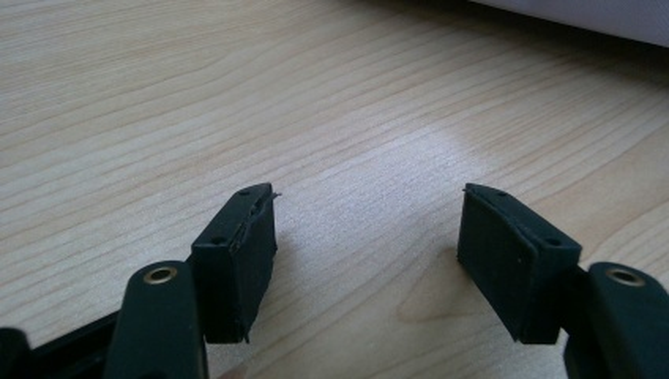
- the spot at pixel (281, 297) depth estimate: 4.0 in
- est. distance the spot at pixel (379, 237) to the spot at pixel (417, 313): 1.0 in
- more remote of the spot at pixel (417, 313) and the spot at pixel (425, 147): The spot at pixel (425, 147)
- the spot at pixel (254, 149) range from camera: 5.0 in
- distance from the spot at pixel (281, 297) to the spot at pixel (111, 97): 4.4 in
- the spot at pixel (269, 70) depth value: 5.9 in
